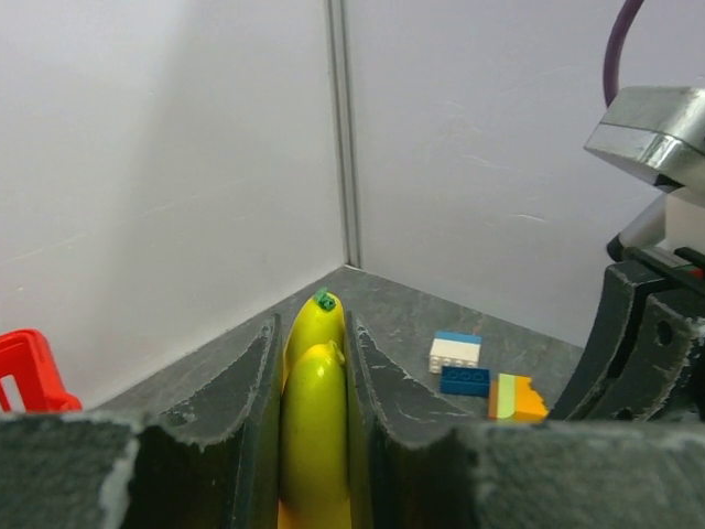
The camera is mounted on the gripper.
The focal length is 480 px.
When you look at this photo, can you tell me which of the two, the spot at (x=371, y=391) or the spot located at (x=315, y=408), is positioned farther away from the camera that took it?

The spot located at (x=315, y=408)

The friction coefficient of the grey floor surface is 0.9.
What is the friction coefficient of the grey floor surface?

The friction coefficient of the grey floor surface is 0.9.

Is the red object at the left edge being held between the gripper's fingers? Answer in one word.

No

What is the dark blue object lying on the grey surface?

A toy building brick

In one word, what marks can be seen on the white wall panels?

Scratches

